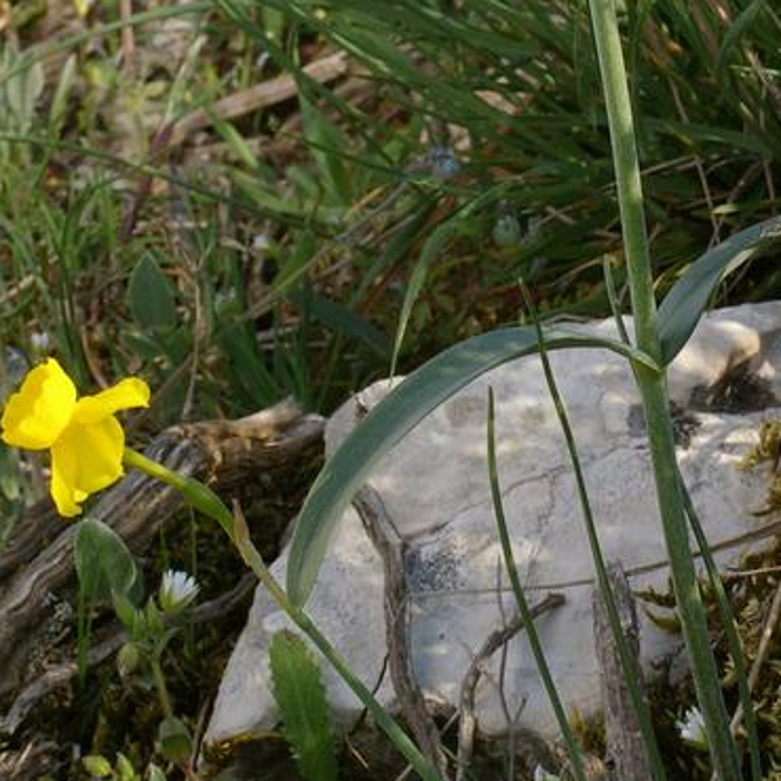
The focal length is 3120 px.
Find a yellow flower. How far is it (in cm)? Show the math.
Pixel: (72, 429)
Opposite edges: (32, 370), (108, 486)
Span in pixels = sqrt((108 - 32)^2 + (486 - 370)^2) = 139 px
True span: about 1.9 cm
Distance from the camera = focal length * true span / span in pixels = 3120 * 1.9 / 139 = 42.6 cm
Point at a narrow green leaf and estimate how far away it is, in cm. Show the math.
Pixel: (406, 418)
Opposite edges: (288, 570), (575, 321)
Span in pixels = sqrt((575 - 288)^2 + (570 - 321)^2) = 380 px
True span: about 4.7 cm
Distance from the camera = focal length * true span / span in pixels = 3120 * 4.7 / 380 = 38.6 cm
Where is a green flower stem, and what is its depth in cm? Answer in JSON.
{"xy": [606, 58], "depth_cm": 40.0}
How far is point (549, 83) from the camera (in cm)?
54.3
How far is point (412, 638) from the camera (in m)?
0.47
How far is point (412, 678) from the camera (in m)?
0.46
